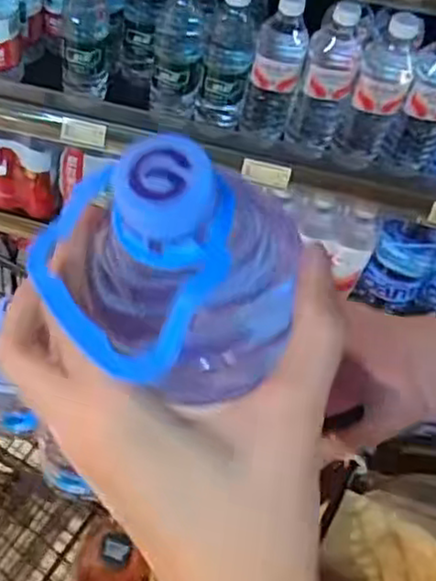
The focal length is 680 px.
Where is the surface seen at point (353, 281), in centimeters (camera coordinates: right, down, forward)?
(20.9, -2.1, 112.2)

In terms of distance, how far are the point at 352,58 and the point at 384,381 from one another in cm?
55.3

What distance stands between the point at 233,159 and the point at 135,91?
171mm

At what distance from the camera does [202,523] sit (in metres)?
0.241

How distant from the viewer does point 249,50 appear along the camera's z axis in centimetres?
83.3

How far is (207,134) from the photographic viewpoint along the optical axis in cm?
92.3

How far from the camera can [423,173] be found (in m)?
0.929

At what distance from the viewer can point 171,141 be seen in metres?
0.205

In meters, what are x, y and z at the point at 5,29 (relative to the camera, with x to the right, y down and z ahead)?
(-0.290, -0.358, 0.861)

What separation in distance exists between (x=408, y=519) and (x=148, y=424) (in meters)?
0.516

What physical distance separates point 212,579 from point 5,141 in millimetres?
919

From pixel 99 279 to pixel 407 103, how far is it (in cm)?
70.7

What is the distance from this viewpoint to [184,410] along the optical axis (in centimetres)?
24.2

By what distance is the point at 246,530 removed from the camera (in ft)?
0.786

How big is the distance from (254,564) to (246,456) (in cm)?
3.3

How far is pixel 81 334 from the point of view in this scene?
22.4 cm

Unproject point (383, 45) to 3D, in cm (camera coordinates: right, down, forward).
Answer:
(19.7, -29.3, 80.2)

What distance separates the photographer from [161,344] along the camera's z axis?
0.729 feet
